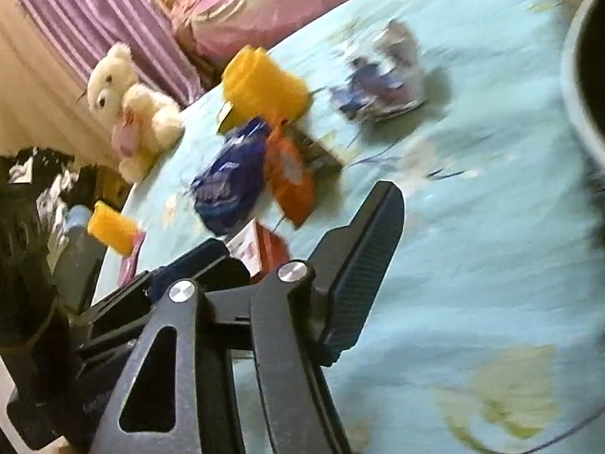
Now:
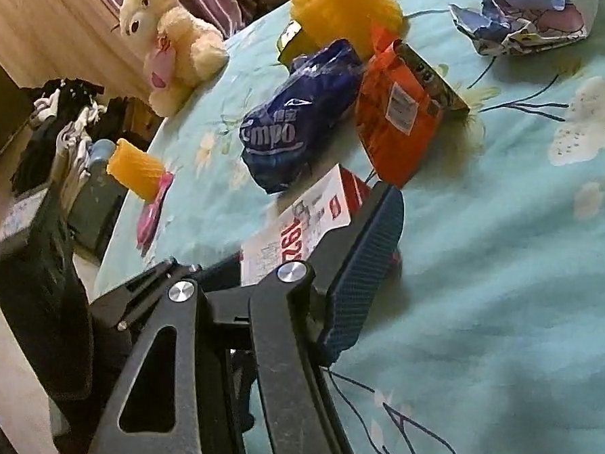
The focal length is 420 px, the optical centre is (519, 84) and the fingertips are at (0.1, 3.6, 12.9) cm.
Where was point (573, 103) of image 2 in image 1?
[402, 157]
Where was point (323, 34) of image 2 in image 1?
[248, 111]
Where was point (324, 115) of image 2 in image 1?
[251, 173]
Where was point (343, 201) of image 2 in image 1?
[255, 245]
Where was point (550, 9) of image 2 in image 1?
[390, 87]
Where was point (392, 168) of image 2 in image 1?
[292, 211]
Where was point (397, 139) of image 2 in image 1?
[293, 190]
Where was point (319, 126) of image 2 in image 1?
[249, 182]
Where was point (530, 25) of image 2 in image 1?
[376, 100]
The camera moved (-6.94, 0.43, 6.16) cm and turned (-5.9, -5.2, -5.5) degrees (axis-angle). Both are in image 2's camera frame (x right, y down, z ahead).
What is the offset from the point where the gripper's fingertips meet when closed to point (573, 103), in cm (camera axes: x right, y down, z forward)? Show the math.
In image 1: (402, 157)
Lens distortion: small
With the camera's turn undone = (402, 157) rotated by (5.9, 5.2, 5.5) degrees = (439, 103)
Parallax in x = 439 − 573 = -134 px
Pixels from centre = 439 − 519 = -80 px
Depth = (focal length × move right − pixels from centre × move ahead) / parallax = (420 × (-6.94) − (-80) × 6.16) / (-134) = (-2914.8 − (-492.8)) / (-134) = -2422 / (-134) = 18.1 cm
Right of the camera = (x − centre x) × depth / focal length = (573 − 519) × 18.1 / 420 = 2.3 cm
Down from the camera = (y − centre y) × depth / focal length = (103 − 84) × 18.1 / 420 = 0.8 cm
From the fingertips = (right, down, depth) − fingertips = (2.3, 0.8, 18.1) − (0.1, 3.6, 12.9) = (2.2, -2.8, 5.2) cm
Would the fingertips close on that exact spot? no
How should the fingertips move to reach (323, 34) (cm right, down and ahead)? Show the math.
In image 1: (248, 111)
Lens distortion: too large to triangulate
Estimated depth ≈ 25.3 cm
Right of the camera ≈ -12.9 cm
Down from the camera ≈ -3.2 cm
From the fingertips = (right, down, depth) − fingertips = (-12.9, -3.2, 25.3) − (0.1, 3.6, 12.9) = (-13.0, -6.8, 12.4) cm
Would the fingertips close on that exact spot? no
